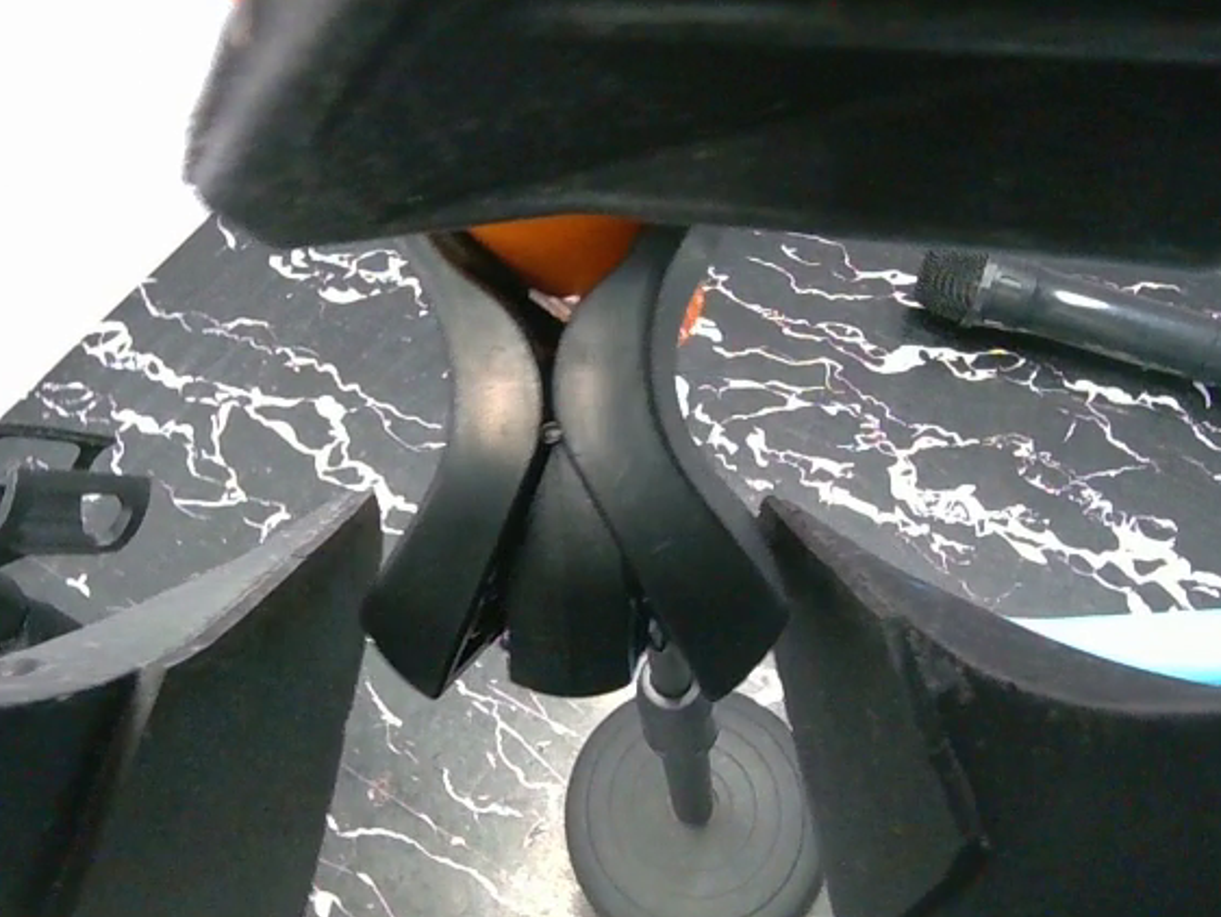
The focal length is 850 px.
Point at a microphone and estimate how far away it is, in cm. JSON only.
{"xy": [967, 287], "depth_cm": 46.9}
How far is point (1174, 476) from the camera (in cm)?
43.7
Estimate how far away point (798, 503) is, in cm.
44.6
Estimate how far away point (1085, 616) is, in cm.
40.1
